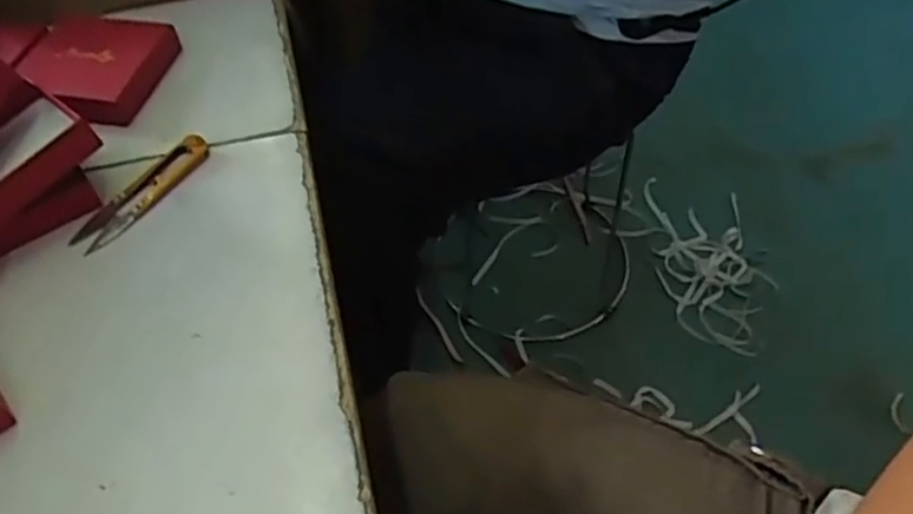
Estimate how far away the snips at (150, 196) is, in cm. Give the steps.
Opposite edges: (70, 246), (201, 136)
Physical span ~ 10.5 cm
Span in pixels = sqrt((201 - 70)**2 + (246 - 136)**2) = 171 px
Focal length ~ 750 px
Distance = focal length * physical span / span in pixels = 750 * 10.5 / 171 = 46.1 cm
